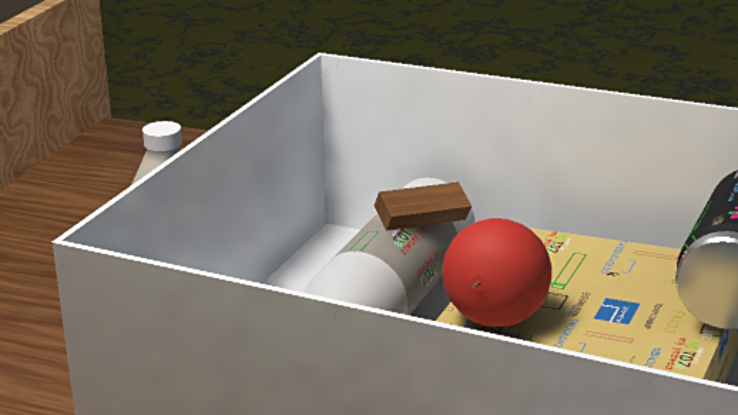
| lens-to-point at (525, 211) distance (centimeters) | 120 |
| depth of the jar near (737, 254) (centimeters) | 95 |
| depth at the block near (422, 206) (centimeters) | 111 |
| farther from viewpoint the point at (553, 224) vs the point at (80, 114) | point at (80, 114) |
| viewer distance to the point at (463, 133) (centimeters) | 119 |
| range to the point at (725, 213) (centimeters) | 98 |
